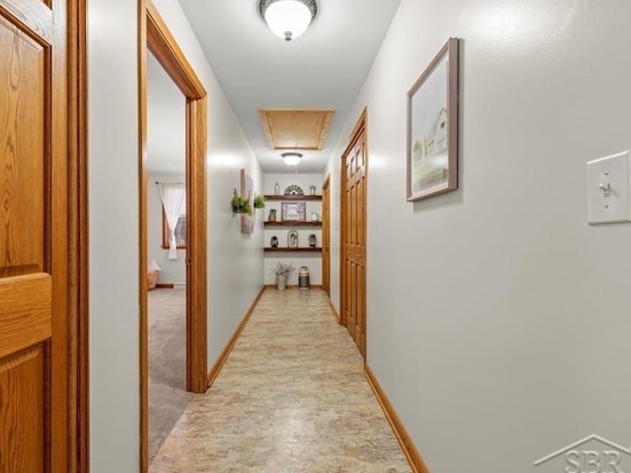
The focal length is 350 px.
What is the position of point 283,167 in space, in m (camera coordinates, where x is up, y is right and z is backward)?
(1.32, -0.63, -6.70)

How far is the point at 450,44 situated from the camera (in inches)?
51.2

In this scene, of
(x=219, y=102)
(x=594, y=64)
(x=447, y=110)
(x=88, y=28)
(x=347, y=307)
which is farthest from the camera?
(x=347, y=307)

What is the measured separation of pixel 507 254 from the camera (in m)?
1.00

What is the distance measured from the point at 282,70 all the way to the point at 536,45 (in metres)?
2.22

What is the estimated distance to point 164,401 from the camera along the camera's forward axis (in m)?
2.30

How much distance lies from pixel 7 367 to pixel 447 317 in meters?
1.38

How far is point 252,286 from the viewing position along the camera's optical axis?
502cm

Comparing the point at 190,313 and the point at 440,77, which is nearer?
the point at 440,77

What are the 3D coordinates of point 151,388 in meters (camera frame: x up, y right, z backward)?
(-1.09, -1.18, -2.46)

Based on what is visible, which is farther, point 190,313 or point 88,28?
point 190,313

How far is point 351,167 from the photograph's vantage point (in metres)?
3.88

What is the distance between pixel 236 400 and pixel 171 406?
0.42 meters

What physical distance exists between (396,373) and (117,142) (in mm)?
1819

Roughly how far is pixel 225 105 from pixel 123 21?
1.96m

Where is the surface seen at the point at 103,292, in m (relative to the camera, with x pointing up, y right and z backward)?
(-0.19, -0.72, -1.16)

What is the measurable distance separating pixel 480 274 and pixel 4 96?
1377 mm

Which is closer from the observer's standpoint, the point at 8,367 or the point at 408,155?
the point at 8,367

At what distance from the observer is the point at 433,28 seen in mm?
1533

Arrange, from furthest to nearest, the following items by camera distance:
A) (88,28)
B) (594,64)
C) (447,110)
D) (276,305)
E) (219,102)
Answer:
1. (276,305)
2. (219,102)
3. (447,110)
4. (88,28)
5. (594,64)

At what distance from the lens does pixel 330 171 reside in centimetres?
567

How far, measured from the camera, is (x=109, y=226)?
1.20 m

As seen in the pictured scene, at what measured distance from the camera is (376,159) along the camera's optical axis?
2586mm
